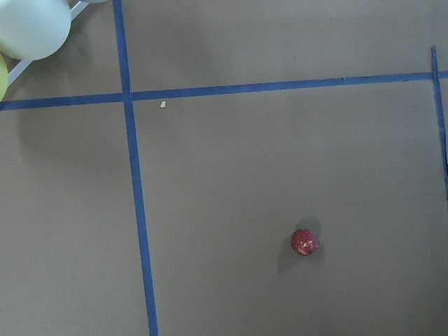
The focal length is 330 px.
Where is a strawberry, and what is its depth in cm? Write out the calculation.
Pixel: (305, 243)
Opposite edges: (294, 232), (313, 251)
Size in the image = √((313 - 294)² + (251 - 232)²) = 27 px
Real size ≈ 3.0 cm
Depth = focal length × real size / size in the image = 330 × 3.0 / 27 = 36.7 cm
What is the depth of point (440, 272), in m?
0.432
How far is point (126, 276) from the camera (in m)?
0.366
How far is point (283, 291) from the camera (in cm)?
39.6
